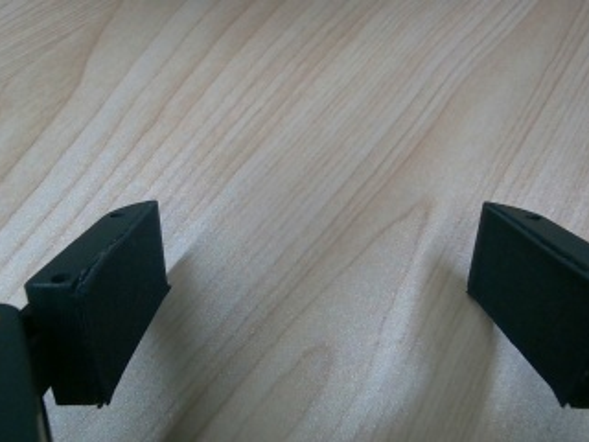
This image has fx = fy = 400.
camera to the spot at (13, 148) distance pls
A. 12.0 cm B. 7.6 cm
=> A
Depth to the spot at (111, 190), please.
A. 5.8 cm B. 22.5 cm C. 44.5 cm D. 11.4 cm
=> D
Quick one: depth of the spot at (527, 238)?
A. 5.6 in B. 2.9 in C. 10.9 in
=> B
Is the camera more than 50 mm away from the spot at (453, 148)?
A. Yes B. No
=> A
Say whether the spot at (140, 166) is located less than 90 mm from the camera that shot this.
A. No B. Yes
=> A
